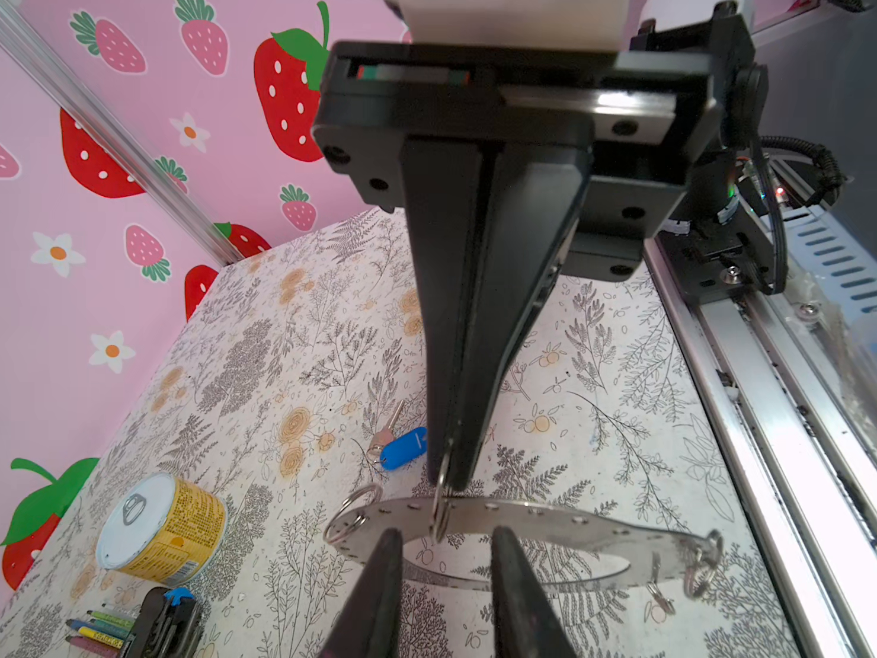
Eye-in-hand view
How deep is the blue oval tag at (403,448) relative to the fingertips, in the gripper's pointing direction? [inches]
7.8 inches
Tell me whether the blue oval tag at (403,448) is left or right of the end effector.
Left
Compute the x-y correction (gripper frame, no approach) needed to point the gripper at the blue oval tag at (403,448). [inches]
Left: 1.4 inches; down: 6.1 inches
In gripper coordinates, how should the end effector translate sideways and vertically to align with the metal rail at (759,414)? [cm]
Right: 19.9 centimetres; down: 7.4 centimetres
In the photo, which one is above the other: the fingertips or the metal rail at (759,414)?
The metal rail at (759,414)
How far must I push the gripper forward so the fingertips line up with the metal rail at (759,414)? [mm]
135 millimetres
